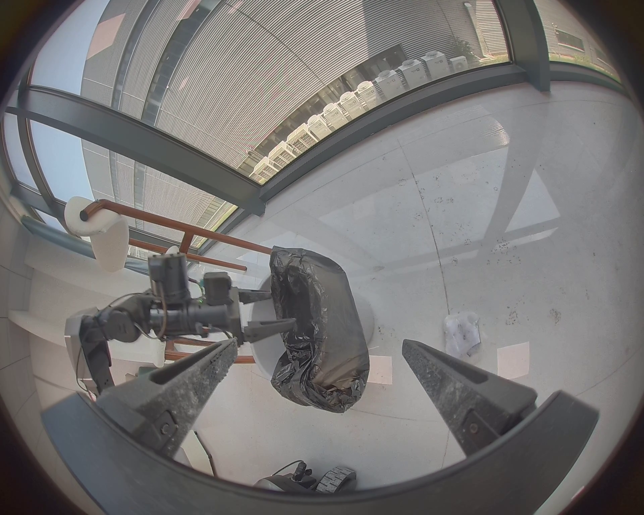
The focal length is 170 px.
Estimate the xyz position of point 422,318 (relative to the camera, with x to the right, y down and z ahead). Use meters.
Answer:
(0.238, 0.137, 0.363)

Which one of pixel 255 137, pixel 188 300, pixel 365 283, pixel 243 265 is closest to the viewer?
pixel 188 300

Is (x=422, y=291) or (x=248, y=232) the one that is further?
(x=248, y=232)

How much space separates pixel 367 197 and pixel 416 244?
23.5 cm

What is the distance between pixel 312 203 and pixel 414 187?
0.41 meters

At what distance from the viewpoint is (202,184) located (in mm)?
719

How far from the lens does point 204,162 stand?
708mm

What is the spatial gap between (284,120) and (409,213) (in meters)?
0.65

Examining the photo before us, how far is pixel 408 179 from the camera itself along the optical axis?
0.47 metres

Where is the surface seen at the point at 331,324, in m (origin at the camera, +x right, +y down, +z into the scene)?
(0.014, 0.096, 0.248)

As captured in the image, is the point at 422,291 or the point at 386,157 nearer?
the point at 422,291

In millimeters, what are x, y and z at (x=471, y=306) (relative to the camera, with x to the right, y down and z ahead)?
(328, 102, 300)

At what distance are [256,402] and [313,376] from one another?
70.9 cm

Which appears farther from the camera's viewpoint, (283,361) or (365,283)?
(365,283)

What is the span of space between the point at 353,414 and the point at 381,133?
0.97 meters

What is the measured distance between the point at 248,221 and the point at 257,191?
238 mm

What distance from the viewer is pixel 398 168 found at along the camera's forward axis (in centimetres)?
49.9

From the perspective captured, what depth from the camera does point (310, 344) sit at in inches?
10.54

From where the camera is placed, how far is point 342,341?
25.4 centimetres

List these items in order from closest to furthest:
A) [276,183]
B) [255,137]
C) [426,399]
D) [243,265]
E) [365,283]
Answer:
[426,399]
[365,283]
[255,137]
[276,183]
[243,265]

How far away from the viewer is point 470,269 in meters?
0.32

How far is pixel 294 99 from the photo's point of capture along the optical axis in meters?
0.54

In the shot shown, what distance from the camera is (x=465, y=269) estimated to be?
32.7 centimetres
